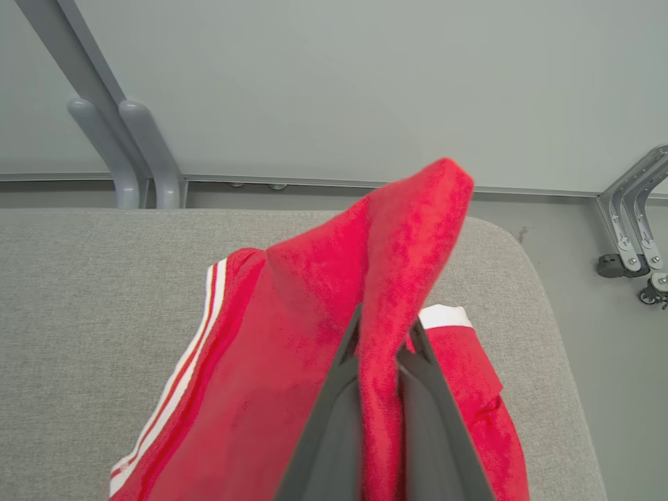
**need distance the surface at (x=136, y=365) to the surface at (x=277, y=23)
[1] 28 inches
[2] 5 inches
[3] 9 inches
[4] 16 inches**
4

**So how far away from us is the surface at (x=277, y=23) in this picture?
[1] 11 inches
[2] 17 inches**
2

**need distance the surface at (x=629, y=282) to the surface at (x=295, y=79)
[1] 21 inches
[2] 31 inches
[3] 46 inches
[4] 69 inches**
2

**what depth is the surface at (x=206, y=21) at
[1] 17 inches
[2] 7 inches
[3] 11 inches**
1

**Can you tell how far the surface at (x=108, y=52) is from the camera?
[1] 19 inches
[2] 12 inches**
1

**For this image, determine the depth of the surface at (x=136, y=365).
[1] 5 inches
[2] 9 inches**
2

